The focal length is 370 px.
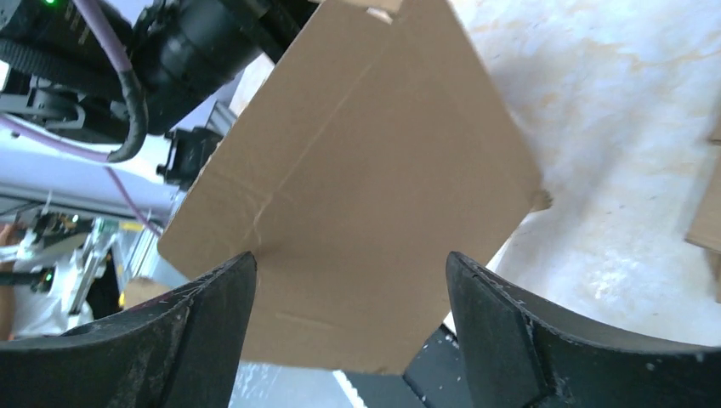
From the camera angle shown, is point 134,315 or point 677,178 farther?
point 677,178

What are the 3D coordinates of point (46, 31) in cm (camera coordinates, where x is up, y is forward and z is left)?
(8.7, 18.1, 15.6)

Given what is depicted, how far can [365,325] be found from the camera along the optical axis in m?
0.233

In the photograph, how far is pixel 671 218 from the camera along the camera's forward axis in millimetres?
235

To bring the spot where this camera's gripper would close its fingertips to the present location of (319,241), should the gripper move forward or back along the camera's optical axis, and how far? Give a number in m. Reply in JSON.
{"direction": "forward", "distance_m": 0.025}

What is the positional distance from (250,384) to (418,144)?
46.7 cm

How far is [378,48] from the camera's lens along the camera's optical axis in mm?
140

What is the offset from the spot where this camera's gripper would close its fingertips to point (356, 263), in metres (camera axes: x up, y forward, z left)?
(-0.010, 0.046, -0.002)

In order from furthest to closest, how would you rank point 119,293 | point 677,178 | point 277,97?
point 119,293 → point 677,178 → point 277,97

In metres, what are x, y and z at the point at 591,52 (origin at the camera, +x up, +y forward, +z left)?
(0.121, 0.286, -0.181)

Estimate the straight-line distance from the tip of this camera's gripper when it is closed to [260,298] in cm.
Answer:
5.4

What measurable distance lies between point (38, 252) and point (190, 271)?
137.8 cm

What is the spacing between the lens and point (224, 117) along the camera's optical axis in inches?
28.99

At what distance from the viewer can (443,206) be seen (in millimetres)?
211

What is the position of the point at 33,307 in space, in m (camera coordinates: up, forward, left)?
(-0.335, 1.209, 1.088)

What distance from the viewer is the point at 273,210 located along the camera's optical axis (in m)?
0.153

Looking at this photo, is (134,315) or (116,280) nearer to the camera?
(134,315)

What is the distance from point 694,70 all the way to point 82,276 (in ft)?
4.944

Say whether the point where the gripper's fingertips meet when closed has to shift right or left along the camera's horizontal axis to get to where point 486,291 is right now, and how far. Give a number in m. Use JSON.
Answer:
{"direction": "right", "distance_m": 0.039}

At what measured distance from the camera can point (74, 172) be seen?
651 mm

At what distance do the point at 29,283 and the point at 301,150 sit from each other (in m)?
1.489

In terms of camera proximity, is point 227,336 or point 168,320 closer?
point 168,320

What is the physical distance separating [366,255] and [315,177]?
0.199 feet

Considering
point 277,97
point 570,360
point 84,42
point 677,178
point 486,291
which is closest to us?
point 570,360

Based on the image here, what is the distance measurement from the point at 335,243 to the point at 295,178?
4.4cm

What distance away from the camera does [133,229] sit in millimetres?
1020

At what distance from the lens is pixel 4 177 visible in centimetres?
59.1
